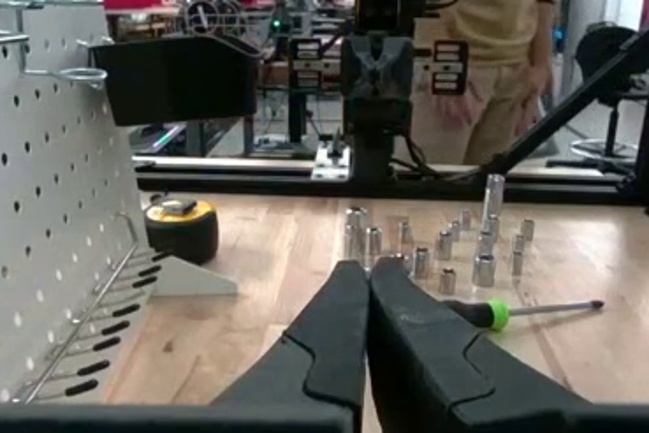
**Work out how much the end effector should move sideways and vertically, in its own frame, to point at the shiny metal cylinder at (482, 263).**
right: 5.6 inches / down: 7.3 inches

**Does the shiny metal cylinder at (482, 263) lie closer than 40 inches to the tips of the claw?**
yes

